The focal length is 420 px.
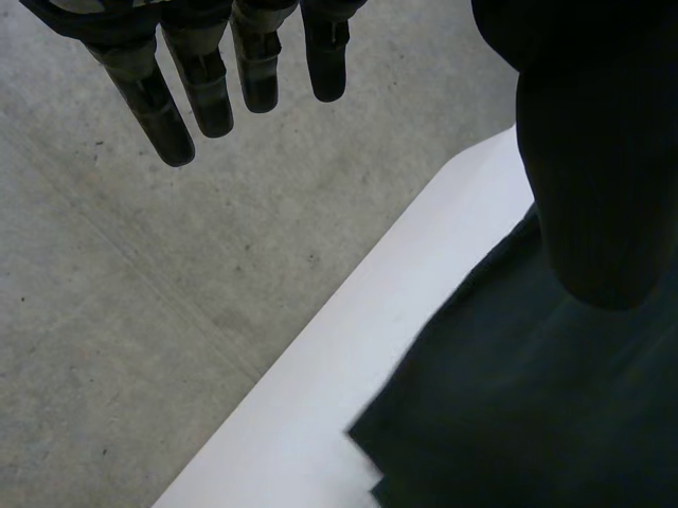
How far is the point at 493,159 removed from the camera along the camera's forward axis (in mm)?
732

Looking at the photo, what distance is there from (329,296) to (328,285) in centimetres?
2.1

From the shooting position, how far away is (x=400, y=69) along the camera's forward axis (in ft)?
3.043

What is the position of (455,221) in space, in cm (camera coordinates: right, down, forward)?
(17.3, -5.4, 62.5)

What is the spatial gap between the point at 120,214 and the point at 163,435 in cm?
32.7

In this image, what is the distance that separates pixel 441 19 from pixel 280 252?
744 millimetres

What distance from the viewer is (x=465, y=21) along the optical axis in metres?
1.068

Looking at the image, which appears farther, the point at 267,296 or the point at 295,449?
the point at 267,296

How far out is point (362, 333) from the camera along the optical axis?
53.7cm

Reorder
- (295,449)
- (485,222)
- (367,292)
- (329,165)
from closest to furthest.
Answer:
(295,449) → (485,222) → (367,292) → (329,165)

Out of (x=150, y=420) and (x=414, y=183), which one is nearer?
(x=150, y=420)

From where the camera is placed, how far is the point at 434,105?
96.7 centimetres

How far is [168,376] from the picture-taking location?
0.607 metres

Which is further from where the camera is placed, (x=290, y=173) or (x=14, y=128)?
(x=290, y=173)

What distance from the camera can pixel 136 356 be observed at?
59.0 cm

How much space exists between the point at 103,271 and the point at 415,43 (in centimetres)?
82.2

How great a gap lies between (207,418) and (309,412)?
0.235 meters

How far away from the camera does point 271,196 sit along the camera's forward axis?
0.730 metres

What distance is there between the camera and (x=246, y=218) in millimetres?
700

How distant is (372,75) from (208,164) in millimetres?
423

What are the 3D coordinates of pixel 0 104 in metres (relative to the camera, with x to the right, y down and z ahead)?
(-0.453, -0.205, 0.551)

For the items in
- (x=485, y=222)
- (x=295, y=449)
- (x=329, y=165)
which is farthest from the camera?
(x=329, y=165)

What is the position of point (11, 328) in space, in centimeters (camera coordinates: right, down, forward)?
(-41.8, 9.0, 52.3)
